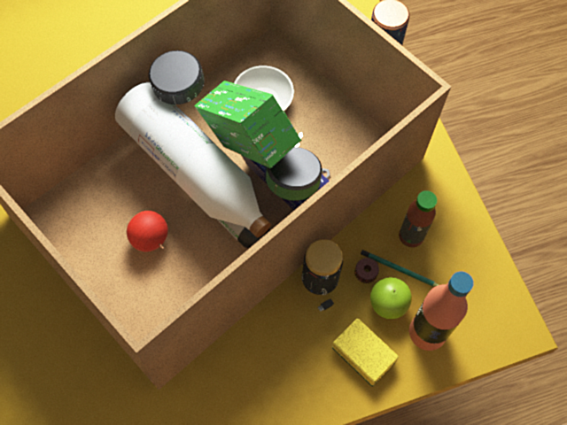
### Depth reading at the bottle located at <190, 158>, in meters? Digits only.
1.16

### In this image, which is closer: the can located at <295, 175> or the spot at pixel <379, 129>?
can located at <295, 175>

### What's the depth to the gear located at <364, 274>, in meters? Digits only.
1.21

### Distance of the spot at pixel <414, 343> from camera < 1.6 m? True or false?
True

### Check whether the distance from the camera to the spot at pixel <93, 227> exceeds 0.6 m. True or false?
True

